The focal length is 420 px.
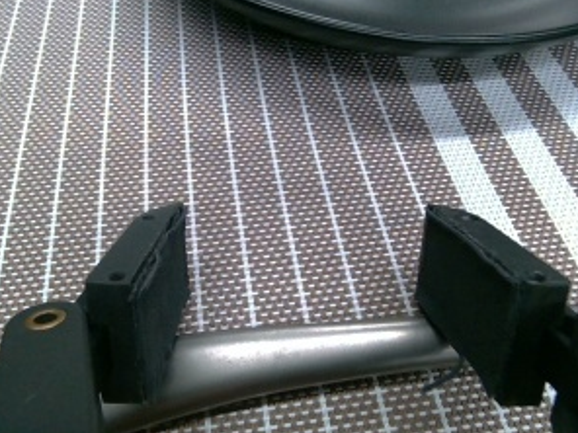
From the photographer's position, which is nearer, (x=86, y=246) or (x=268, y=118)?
(x=86, y=246)

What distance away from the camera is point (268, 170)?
0.410 ft

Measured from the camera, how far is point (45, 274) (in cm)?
10.5

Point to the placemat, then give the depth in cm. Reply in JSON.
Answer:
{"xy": [262, 155], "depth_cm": 12.8}

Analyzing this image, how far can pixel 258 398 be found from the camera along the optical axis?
9.4cm

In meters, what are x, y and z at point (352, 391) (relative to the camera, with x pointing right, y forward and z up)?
(0.014, 0.096, -0.039)

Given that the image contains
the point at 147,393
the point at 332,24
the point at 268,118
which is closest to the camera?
the point at 147,393

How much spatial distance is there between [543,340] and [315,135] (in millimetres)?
85

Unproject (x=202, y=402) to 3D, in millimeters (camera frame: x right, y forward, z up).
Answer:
(-19, 90, -40)

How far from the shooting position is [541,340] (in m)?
0.067

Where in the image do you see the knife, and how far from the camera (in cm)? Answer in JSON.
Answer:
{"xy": [284, 357], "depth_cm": 9.4}

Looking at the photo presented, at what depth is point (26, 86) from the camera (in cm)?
13.8

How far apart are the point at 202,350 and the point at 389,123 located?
0.293 ft

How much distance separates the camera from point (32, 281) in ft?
0.342

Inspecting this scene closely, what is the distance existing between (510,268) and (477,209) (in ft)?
0.191

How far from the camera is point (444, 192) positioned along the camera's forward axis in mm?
124

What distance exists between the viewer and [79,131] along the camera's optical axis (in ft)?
0.424

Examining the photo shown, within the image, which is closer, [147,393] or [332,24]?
[147,393]

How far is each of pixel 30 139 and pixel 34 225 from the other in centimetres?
3.2
